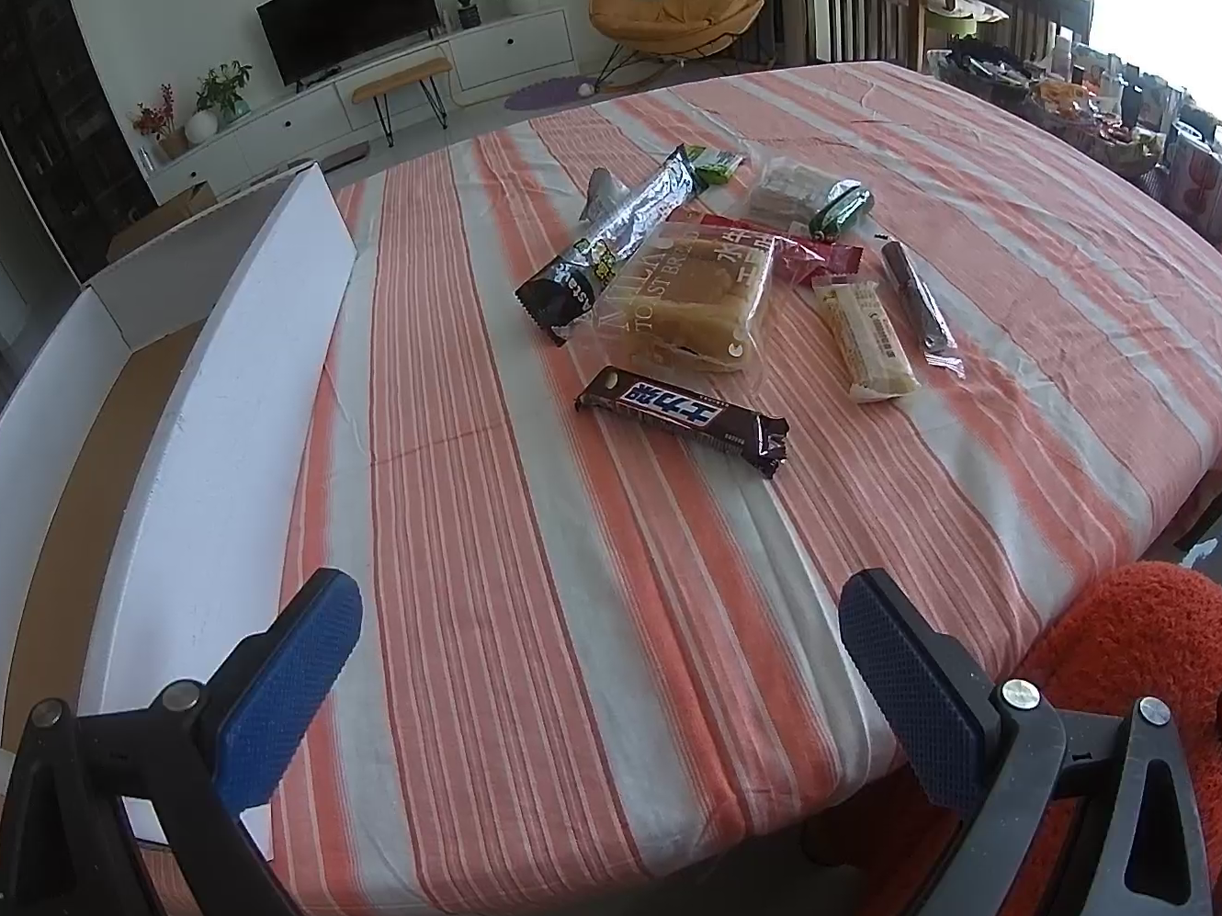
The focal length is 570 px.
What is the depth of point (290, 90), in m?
2.292
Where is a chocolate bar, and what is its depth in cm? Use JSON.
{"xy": [682, 416], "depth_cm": 25.7}
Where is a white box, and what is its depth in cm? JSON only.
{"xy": [241, 366], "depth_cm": 25.2}
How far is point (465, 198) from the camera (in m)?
0.511
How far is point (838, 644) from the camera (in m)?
0.188
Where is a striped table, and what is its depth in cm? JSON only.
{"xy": [1049, 219], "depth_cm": 35.3}
